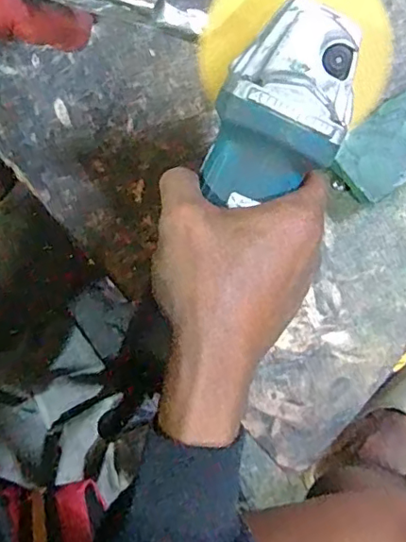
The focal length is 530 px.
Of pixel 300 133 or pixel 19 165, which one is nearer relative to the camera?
pixel 300 133

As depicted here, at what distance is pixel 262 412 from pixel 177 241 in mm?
207

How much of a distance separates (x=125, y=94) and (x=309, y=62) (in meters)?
0.25

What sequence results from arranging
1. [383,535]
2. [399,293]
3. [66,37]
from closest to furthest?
[383,535]
[66,37]
[399,293]

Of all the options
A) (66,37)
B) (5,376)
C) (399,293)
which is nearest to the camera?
(66,37)

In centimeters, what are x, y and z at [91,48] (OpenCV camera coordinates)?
(-11.0, -21.9, 49.4)

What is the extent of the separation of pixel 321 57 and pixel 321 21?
2.2cm

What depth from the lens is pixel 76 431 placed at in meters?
0.79

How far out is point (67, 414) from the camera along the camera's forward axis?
2.654 ft

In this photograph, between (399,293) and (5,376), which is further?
(5,376)

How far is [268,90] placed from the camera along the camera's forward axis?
259 mm

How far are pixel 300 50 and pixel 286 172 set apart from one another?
0.07 metres

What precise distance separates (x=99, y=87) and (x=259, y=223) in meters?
0.29

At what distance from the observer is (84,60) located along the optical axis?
1.605ft

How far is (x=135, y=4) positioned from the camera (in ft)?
0.97

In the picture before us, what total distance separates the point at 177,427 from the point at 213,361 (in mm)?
31

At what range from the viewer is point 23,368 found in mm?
859

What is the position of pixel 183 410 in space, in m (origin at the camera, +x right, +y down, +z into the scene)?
(-0.008, 0.059, 0.251)

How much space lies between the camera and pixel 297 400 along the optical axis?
0.42 meters

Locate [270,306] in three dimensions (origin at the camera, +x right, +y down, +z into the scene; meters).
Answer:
(0.033, 0.015, 0.267)

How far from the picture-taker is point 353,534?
1.053 ft

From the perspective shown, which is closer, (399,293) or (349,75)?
(349,75)

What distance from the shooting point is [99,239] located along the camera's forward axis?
0.45 meters
